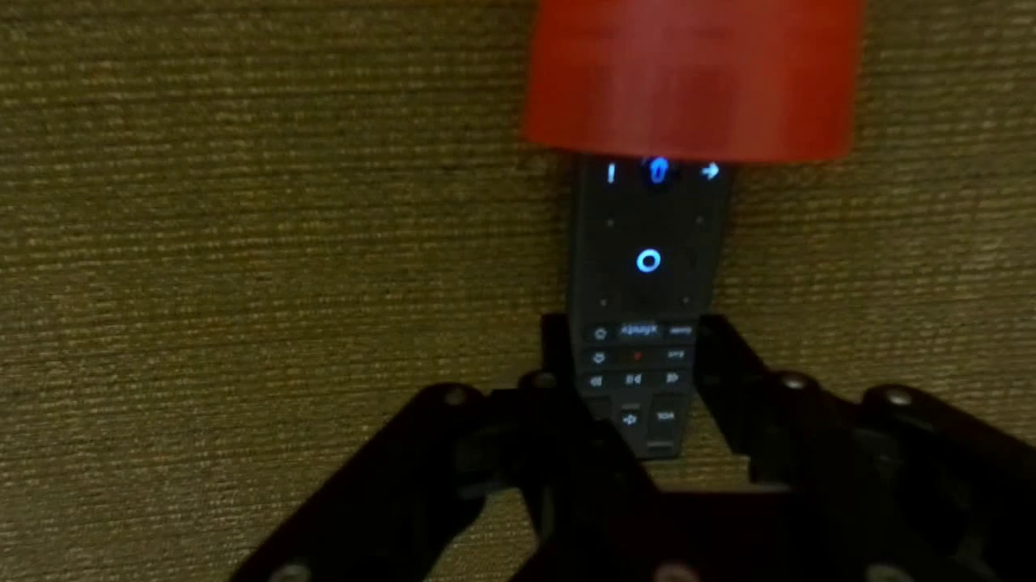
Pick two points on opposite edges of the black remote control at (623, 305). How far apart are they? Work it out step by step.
Physical size ≈ 3.9 cm
Opposite edges: (568, 300), (703, 314)
Apparent size = √((703 - 568)² + (314 - 300)²) = 136 px
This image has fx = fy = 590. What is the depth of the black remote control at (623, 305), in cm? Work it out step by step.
Depth = focal length · physical size / apparent size = 590 · 3.9 / 136 = 16.9 cm
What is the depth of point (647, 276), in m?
0.166
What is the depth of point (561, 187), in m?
0.180
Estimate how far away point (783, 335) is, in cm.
20.6
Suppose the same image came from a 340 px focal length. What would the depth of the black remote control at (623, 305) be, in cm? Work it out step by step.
Depth = focal length · physical size / apparent size = 340 · 3.9 / 136 = 9.8 cm
